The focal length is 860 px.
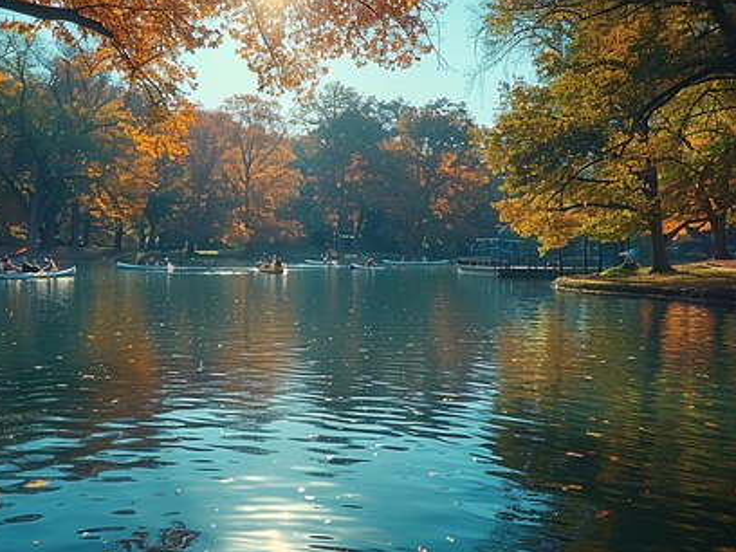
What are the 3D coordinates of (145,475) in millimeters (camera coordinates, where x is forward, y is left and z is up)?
(9376, 2472, -2217)

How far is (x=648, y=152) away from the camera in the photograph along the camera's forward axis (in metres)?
42.9

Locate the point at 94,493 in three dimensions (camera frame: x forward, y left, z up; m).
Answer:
(8.59, 2.79, -2.23)

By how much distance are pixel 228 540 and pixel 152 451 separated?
349 cm

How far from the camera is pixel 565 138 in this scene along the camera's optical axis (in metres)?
41.3

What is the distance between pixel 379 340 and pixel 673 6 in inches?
801

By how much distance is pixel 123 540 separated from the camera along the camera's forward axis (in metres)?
7.21

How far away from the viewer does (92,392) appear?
47.7ft

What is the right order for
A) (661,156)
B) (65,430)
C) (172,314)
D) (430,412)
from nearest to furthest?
(65,430) → (430,412) → (172,314) → (661,156)

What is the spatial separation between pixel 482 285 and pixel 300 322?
29475mm

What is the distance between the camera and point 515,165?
142 ft

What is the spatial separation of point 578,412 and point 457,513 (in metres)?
5.90

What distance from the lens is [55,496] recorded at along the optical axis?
8.40 meters

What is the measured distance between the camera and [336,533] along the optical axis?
7644 mm

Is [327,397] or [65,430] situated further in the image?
[327,397]

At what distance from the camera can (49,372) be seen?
659 inches

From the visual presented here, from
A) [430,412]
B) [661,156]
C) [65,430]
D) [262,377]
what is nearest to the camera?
[65,430]

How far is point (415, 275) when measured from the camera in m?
75.1

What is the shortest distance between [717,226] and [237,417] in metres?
55.6

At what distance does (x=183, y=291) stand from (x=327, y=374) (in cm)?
2870

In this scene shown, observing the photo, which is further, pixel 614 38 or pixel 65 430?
pixel 614 38

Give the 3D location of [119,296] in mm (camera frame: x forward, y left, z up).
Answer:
(39192, 11514, -965)

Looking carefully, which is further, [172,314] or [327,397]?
[172,314]
